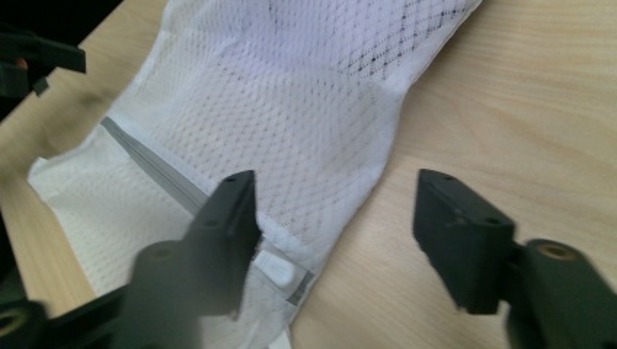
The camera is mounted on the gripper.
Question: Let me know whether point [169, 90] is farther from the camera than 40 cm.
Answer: No

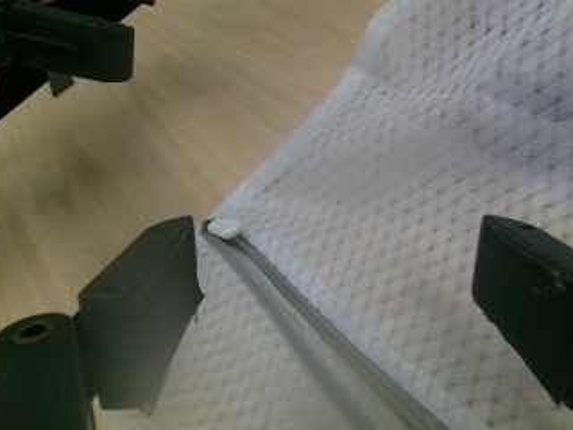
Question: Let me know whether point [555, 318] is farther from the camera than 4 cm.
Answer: Yes

